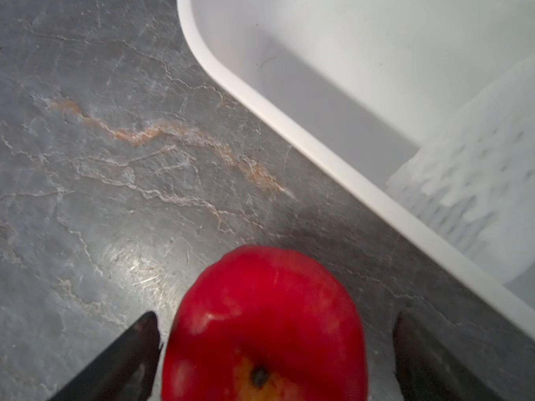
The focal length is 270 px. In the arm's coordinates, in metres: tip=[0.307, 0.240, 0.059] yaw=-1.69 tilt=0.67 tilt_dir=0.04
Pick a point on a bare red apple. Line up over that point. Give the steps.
Bare red apple: at (261, 337)
Spot straight below the gripper: (274, 329)
Error right in the picture ≈ -0.001 m
Error up in the picture ≈ 0.003 m
Picture right, in the arm's axes = (cos(yaw), sin(yaw)) = (cos(-1.69), sin(-1.69)) = (-0.119, -0.993)
Picture up, in the arm's axes = (-sin(yaw), cos(yaw)) = (0.993, -0.119)
Move = error right · picture right + error up · picture up = -0.001 · (-0.119, -0.993) + 0.003 · (0.993, -0.119) = (0.003, 0.001) m
Goal = tip + move = (0.307, 0.240) + (0.003, 0.001) = (0.310, 0.241) m
Length of the move = √(0.003² + 0.001²) = 0.003 m
Lined up already (within 0.02 m)? 0.003 < 0.02, so yes
